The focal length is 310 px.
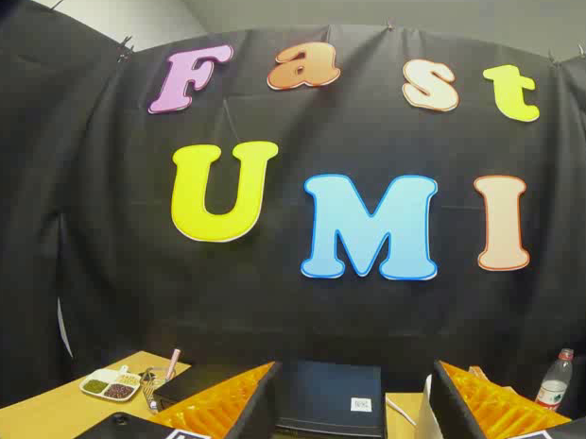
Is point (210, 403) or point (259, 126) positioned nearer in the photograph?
point (210, 403)

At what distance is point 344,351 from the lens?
0.746 meters

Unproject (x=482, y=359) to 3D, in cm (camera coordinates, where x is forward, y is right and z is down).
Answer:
(66.7, 51.6, 45.3)

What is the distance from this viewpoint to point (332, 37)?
3.003 ft

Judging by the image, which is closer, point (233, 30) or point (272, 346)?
point (272, 346)

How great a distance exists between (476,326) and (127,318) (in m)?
1.074

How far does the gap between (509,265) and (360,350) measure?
499 mm

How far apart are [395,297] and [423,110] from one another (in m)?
0.629

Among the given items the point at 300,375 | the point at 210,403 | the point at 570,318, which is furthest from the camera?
the point at 570,318

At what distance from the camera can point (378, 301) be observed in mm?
752

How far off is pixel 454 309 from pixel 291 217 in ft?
1.716

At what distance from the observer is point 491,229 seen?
71.6cm

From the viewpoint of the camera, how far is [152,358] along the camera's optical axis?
32.48 inches

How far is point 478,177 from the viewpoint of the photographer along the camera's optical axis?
2.452 feet

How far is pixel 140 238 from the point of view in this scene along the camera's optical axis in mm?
893

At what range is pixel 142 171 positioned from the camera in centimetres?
93.2

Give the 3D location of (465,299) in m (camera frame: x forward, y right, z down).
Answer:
(0.708, 0.454, 0.244)
